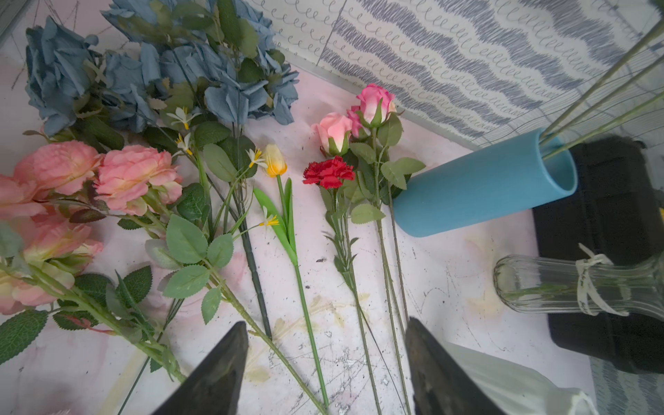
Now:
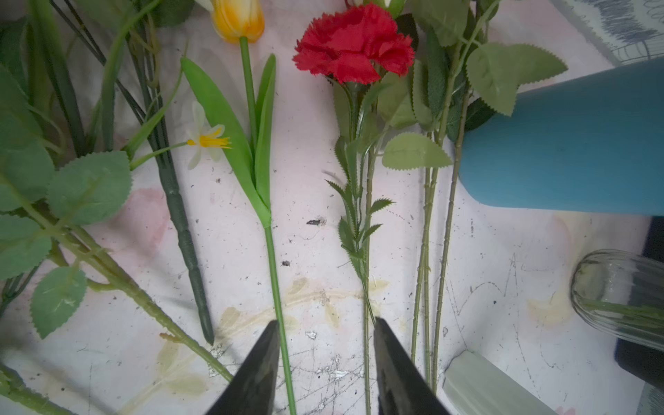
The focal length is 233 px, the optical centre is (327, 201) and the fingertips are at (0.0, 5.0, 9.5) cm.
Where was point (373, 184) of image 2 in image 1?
[349, 233]
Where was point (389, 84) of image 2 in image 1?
[347, 185]
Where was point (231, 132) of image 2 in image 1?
[277, 216]
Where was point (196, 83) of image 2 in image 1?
[260, 198]
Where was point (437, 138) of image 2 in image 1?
[376, 205]
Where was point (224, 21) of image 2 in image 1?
[271, 170]
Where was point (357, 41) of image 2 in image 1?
[330, 172]
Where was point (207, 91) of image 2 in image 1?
[266, 200]
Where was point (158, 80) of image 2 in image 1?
[244, 199]
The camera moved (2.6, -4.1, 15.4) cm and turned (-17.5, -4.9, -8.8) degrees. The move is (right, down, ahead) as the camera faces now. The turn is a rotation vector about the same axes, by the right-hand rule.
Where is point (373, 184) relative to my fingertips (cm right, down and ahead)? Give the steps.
Same point in image 1: (349, 233)
Lens distortion: small, but non-square pixels can throw off triangulation
Depth ≈ 20.8 cm
Right of the camera = (x - centre x) · depth / focal length = (373 - 327) · 20.8 / 233 = 4.1 cm
Down from the camera = (y - centre y) · depth / focal length = (184 - 201) · 20.8 / 233 = -1.5 cm
Offset = (right, down, depth) - fingertips = (4.1, -1.5, 20.8) - (0.0, 5.0, 9.5) = (4.1, -6.5, 11.3) cm
Between the fingers? no
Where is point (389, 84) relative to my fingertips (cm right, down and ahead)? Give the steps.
Same point in image 1: (347, 185)
Lens distortion: small, but non-square pixels can throw off triangulation
Depth ≈ 17.0 cm
Right of the camera ≈ 4.5 cm
Down from the camera ≈ -8.0 cm
Offset = (right, down, depth) - fingertips = (4.5, -8.0, 17.0) - (0.0, 5.0, 9.5) = (4.5, -13.0, 7.5) cm
Between the fingers? no
